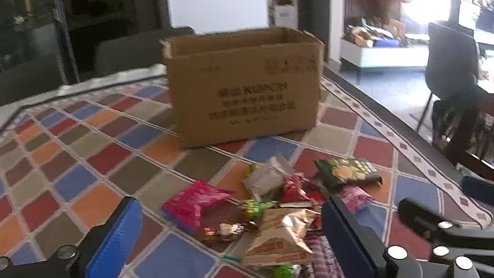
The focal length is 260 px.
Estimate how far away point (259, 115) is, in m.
0.392
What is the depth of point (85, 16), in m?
1.531
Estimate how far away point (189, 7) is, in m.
1.404
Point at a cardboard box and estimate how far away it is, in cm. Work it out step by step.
Location: (242, 85)
Opposite edges: (170, 93), (320, 74)
Size in the image = √((320 − 170)² + (93 − 74)²) = 151 px
Real size ≈ 22.0 cm
Distance from the camera = focal length × real size ÷ size in the image = 260 × 22.0 ÷ 151 = 37.9 cm
